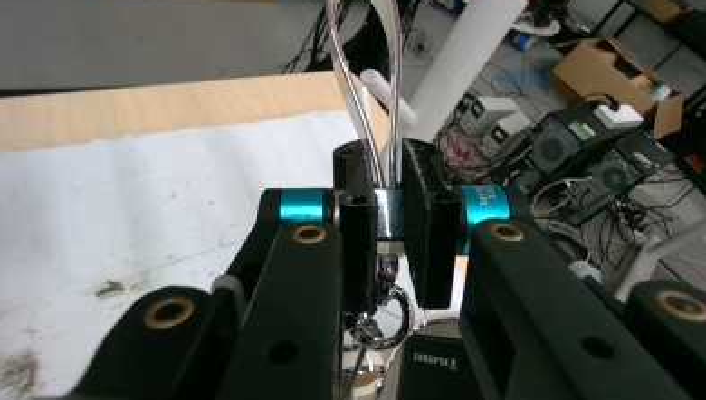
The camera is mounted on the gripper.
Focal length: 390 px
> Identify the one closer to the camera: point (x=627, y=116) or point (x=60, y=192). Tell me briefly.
Of point (x=627, y=116) and point (x=60, y=192), the camera is closer to point (x=60, y=192).
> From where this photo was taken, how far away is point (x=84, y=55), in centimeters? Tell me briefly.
Point (x=84, y=55) lies at roughly 126 cm from the camera.
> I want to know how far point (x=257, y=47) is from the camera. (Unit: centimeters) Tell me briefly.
The distance from the camera to point (x=257, y=47) is 159 cm.
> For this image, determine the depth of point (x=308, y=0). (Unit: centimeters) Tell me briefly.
The z-distance from the camera to point (x=308, y=0) is 194 cm.
